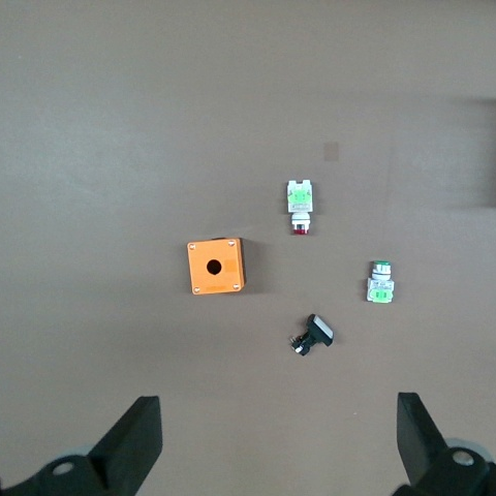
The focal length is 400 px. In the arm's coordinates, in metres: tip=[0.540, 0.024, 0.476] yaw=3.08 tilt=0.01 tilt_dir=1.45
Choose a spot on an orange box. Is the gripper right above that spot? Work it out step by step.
Orange box: at (215, 258)
Where the gripper would land: (301, 262)
Error right in the image ≈ -0.123 m
Error up in the image ≈ 0.014 m
Image right, in the arm's axes = (cos(yaw), sin(yaw)) = (cos(3.08), sin(3.08)) = (-0.998, 0.062)
Image up, in the arm's axes = (-sin(yaw), cos(yaw)) = (-0.062, -0.998)
Move = error right × image right + error up × image up = -0.123 × (-0.998, 0.062) + 0.014 × (-0.062, -0.998) = (0.122, -0.022) m
New position = tip + move = (0.540, 0.024) + (0.122, -0.022) = (0.662, 0.002) m
Length of the move = √(0.122² + (-0.022)²) = 0.124 m
Lined up (within 0.02 m)? 0.124 ≥ 0.02, so no
